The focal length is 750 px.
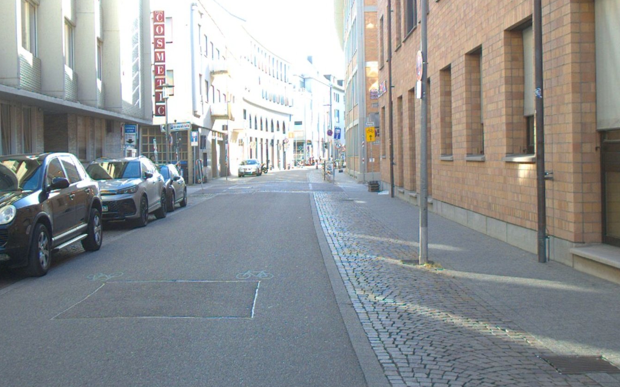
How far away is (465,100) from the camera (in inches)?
639

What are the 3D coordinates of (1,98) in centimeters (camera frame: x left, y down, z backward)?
(751, -219, -1784)

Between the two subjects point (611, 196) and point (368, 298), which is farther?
point (611, 196)

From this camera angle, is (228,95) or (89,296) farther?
(228,95)

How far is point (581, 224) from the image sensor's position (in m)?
10.1

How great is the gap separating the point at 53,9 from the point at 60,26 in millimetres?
499

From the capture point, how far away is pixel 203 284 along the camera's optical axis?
939 cm

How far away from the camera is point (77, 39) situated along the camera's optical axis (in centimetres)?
2439

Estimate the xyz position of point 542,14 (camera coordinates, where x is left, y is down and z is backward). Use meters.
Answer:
(-3.27, -2.40, -10.66)

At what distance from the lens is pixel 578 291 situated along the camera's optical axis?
8.61 metres

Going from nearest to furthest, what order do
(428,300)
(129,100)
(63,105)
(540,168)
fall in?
(428,300), (540,168), (63,105), (129,100)

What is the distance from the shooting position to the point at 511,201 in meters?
13.0

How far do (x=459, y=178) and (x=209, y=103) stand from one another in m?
39.1

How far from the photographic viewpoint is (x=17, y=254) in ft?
32.0

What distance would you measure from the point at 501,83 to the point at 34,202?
8100 mm

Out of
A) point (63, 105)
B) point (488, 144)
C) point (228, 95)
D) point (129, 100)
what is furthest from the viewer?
point (228, 95)

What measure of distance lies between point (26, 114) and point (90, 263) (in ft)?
35.9

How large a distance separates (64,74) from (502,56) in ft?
42.5

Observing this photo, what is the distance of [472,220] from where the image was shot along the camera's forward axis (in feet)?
52.5

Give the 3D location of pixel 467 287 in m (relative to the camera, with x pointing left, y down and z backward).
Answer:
(-1.86, 1.07, -9.13)

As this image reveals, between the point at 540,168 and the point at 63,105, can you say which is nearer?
the point at 540,168

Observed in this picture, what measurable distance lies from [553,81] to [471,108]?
5.12 m

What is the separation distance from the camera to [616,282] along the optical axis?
8.90 m
